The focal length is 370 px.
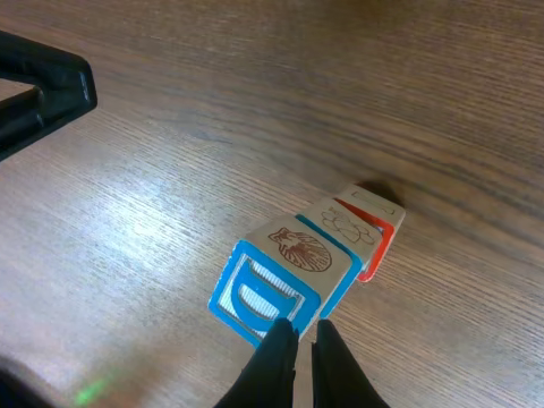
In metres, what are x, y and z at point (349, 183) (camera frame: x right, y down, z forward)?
(0.039, -0.010, 0.179)

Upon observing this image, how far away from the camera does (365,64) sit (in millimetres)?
164

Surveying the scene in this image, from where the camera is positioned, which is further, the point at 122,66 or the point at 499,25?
the point at 122,66

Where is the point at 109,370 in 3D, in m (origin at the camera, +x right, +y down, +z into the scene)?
(-0.130, 0.134, 0.306)

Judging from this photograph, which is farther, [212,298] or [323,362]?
[212,298]

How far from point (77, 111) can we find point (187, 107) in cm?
9.9

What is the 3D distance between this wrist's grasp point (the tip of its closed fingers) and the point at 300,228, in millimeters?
38

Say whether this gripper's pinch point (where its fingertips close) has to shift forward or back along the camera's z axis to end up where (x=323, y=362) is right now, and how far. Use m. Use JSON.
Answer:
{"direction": "back", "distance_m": 0.025}

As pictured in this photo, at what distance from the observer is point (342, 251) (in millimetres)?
121

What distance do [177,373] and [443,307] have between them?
0.631 feet

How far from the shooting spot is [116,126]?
0.24 m

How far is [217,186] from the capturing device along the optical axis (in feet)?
0.71

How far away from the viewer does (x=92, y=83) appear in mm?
120

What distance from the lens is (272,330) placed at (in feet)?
0.28

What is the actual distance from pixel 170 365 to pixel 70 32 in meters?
0.23

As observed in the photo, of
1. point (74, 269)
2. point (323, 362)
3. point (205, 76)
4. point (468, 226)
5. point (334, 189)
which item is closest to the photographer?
point (323, 362)

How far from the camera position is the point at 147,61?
0.22 m

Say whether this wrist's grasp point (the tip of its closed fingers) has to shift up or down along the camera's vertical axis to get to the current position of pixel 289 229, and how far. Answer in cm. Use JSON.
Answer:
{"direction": "up", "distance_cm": 2.6}

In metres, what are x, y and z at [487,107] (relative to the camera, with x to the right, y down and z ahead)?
(0.090, -0.040, 0.145)

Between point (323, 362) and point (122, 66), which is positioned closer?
point (323, 362)

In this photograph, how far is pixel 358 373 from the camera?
0.06 meters

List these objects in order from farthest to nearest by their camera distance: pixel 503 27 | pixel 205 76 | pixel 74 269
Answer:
pixel 74 269
pixel 205 76
pixel 503 27

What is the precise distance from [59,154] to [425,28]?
0.25 m

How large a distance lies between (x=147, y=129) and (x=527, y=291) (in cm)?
22.1

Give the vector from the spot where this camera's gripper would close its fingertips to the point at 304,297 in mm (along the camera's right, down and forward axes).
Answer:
(1, -9, 5)

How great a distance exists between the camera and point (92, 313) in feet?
0.98

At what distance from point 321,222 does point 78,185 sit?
0.692ft
